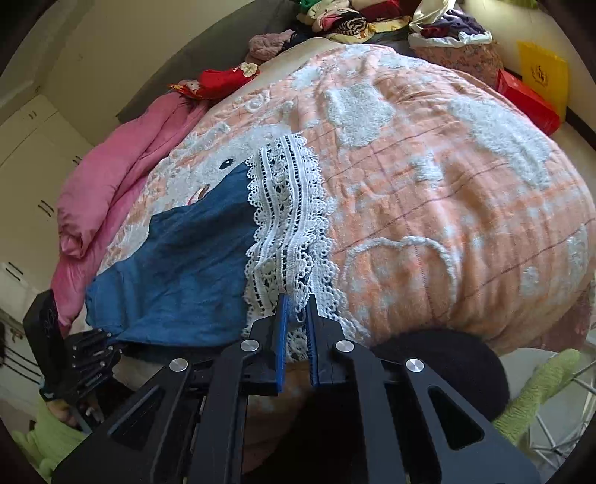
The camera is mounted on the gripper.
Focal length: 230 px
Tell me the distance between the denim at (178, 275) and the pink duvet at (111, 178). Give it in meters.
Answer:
0.640 metres
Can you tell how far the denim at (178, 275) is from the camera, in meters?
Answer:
0.243 metres
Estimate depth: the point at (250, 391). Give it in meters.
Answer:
0.062 metres
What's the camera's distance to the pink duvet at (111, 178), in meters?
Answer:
0.565 metres
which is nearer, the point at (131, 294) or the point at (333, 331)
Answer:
the point at (333, 331)
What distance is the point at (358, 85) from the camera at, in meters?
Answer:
0.274 metres
